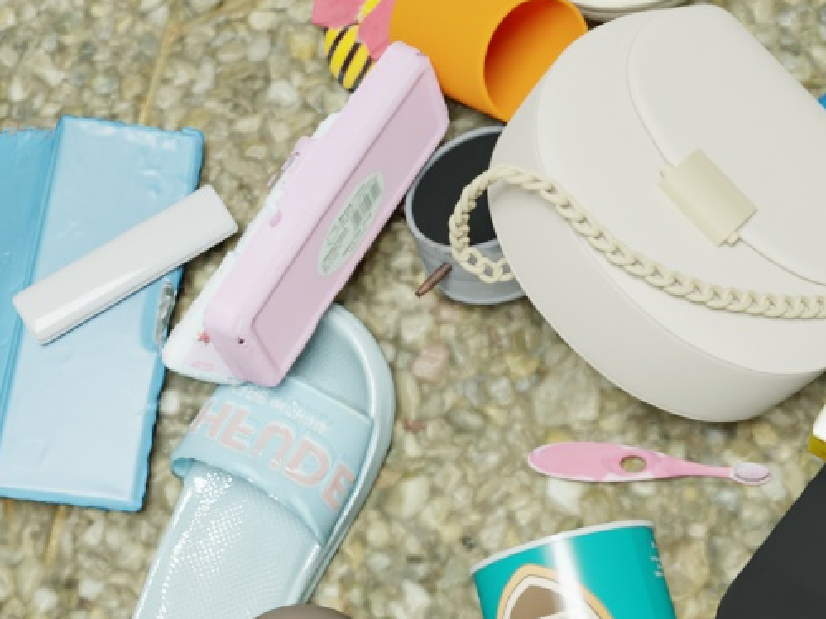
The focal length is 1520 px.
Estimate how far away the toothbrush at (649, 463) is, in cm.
83.6
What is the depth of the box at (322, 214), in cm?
84.6
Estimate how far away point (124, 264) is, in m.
0.87
